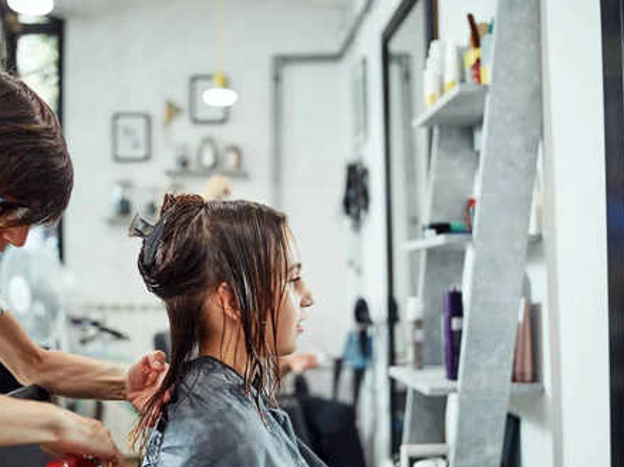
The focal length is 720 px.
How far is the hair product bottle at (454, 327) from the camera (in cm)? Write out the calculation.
Endpoints: (453, 286), (453, 380)
Real size ≈ 27.9 cm
Size in pixels = 380 − 286 = 94 px
Depth = focal length × real size ÷ size in pixels = 720 × 27.9 ÷ 94 = 213.7 cm
